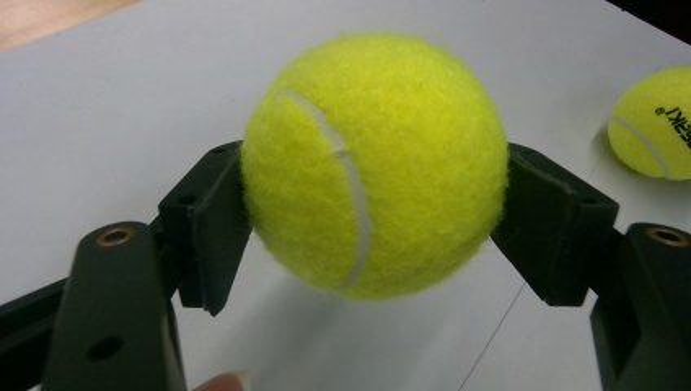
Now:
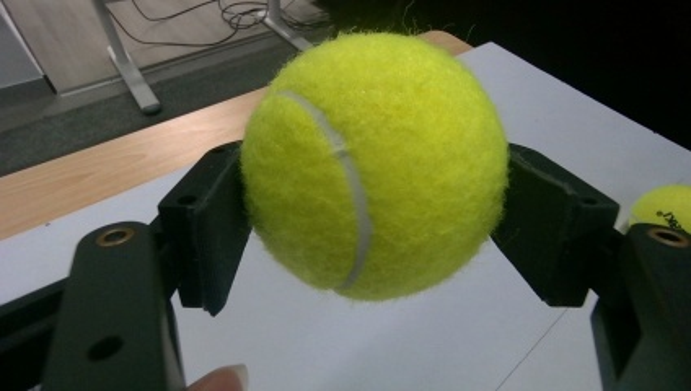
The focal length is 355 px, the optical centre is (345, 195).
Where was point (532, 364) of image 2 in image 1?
[492, 362]
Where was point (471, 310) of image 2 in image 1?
hidden
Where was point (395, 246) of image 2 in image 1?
moved
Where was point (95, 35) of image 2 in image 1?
out of view
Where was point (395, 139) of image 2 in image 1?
moved
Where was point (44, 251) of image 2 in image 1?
out of view
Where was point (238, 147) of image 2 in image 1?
on the gripper
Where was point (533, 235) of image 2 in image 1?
on the gripper
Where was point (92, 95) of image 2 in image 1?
out of view
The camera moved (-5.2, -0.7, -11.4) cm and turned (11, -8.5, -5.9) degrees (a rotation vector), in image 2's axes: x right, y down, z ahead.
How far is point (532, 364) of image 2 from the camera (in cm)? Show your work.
Match in image 1: (492, 362)
Lens distortion: small
Without the rotation = (492, 362) rotated by (-11, 8.5, 5.9) degrees = (557, 495)
Shift in y = 495 - 364 = 131 px
Pixels from centre = 495 - 195 = 300 px
Depth = (focal length · move down - pixels from centre · move ahead) / shift = (355 · (-0.7) - 300 · (-11.4)) / 131 = (-248.5 - (-3420)) / 131 = 3171.5 / 131 = 24.2 cm
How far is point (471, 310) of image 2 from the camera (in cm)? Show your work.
Match in image 1: hidden, so can't triangulate
Depth ≈ 26.5 cm
